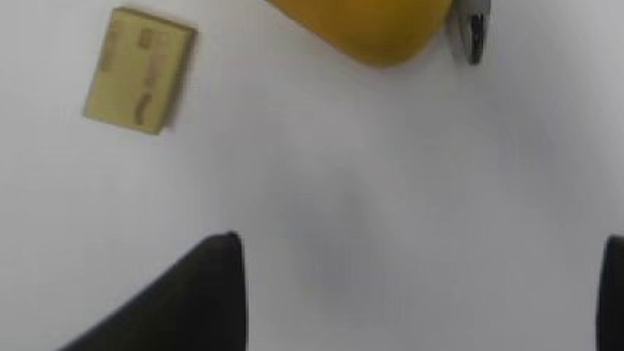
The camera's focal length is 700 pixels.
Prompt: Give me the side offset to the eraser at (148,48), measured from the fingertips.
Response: left by 74 millimeters

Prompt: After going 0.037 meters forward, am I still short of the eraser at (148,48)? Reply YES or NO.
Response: YES

